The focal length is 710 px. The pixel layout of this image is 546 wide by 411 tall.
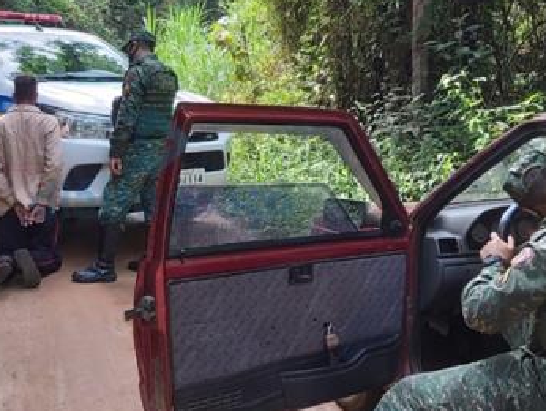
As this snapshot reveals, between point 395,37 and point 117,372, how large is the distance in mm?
4861

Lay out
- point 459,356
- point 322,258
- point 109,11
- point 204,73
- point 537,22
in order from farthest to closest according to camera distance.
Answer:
point 109,11 > point 204,73 > point 537,22 > point 459,356 > point 322,258

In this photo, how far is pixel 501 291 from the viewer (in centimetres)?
217

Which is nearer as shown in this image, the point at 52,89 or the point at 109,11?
the point at 52,89

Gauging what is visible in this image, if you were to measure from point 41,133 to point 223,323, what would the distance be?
2.78 m

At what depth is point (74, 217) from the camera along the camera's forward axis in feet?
19.5

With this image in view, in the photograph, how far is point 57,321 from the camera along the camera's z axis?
441 centimetres

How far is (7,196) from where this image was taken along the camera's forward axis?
4733 millimetres

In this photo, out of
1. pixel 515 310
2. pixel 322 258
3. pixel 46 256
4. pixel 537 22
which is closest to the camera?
pixel 515 310

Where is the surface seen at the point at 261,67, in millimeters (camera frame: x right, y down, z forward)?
(-164, -1906, 9611)

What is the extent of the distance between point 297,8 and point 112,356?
5.70m

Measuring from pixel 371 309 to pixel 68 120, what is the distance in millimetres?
3143

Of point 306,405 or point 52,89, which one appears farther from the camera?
point 52,89

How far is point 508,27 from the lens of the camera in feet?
23.1

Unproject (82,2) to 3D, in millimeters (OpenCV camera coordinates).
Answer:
(-5845, -6225, 21068)

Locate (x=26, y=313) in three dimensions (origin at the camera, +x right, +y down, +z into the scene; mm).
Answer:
(-1571, 682, 4513)

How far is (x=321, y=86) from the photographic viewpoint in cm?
811

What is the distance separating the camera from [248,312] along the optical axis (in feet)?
8.17

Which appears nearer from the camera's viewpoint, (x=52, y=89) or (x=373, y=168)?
(x=373, y=168)

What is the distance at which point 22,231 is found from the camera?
5018mm

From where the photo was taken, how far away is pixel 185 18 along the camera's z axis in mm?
11688

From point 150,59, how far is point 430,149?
2.67 meters

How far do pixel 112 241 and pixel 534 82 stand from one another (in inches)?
176
